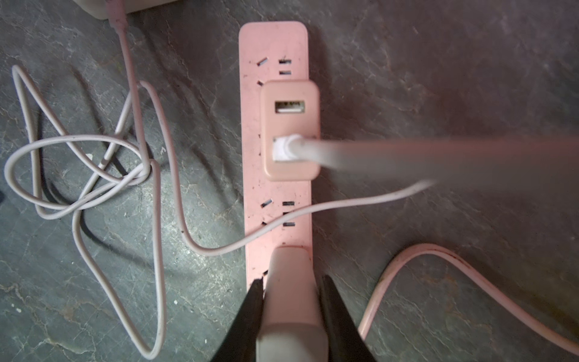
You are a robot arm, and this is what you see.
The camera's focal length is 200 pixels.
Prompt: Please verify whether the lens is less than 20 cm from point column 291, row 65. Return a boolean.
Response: true

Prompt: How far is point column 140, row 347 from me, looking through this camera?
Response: approx. 11.9 cm

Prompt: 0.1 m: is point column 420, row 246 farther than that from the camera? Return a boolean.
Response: true

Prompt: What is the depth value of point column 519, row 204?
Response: approx. 16.0 cm

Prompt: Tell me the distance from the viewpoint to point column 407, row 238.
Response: approx. 16.1 cm

